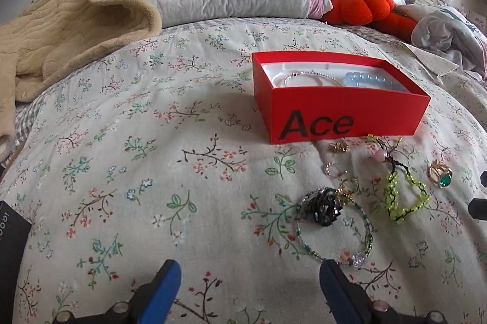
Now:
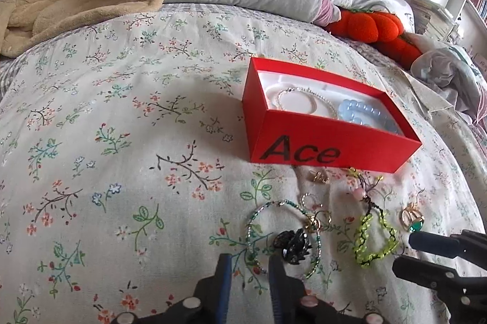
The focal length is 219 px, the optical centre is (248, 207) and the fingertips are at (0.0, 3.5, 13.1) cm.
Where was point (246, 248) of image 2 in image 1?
[278, 217]
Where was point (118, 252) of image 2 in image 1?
[154, 238]
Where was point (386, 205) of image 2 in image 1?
[410, 163]
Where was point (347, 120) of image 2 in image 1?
[352, 86]
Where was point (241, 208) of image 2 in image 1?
[268, 182]
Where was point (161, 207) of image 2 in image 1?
[192, 192]
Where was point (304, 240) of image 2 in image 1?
[333, 201]
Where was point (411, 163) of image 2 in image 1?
[428, 124]
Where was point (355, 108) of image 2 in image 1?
[359, 79]
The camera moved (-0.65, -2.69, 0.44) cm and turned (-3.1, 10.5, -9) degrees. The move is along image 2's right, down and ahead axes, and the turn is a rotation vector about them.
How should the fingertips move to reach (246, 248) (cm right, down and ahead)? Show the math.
Same point in image 1: (278, 217)
Lens distortion: small
Without the rotation = (278, 217) rotated by (3.1, -10.5, 9) degrees = (237, 207)
Shift in y = 207 - 248 = -41 px
Pixels from centre = 207 - 207 = 0 px
Depth = (focal length * move down - pixels from centre * move ahead) / shift = (219 * (-2.69) - 0 * 0.44) / (-41) = (-589.11 - 0) / (-41) = -589.11 / (-41) = 14.4 cm
Right of the camera = (x - centre x) * depth / focal length = (246 - 248) * 14.4 / 219 = -0.1 cm
Down from the camera = (y - centre y) * depth / focal length = (248 - 207) * 14.4 / 219 = 2.7 cm
Offset = (right, down, depth) - fingertips = (-0.1, 2.7, 14.4) - (0.0, 3.5, 13.1) = (-0.1, -0.8, 1.3) cm
Between the fingers? maybe
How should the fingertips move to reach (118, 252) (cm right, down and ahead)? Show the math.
Same point in image 1: (154, 238)
Lens distortion: too large to triangulate
Depth by eye ~ 11.9 cm
Right of the camera ~ -8.3 cm
Down from the camera ~ 2.9 cm
Offset = (right, down, depth) - fingertips = (-8.3, 2.9, 11.9) - (0.0, 3.5, 13.1) = (-8.3, -0.6, -1.2) cm
Between the fingers? no
